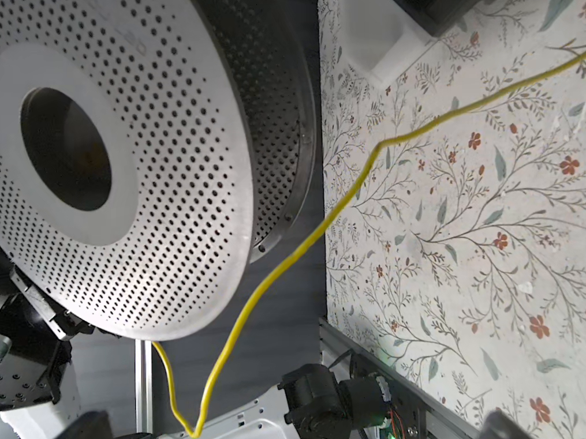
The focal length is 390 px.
Would it be wrong to say the grey spool at pixel 58,22 is in the right half of the picture?
Yes
If I draw an arrow from the grey spool at pixel 58,22 to the gripper, does it point right or left?
Right
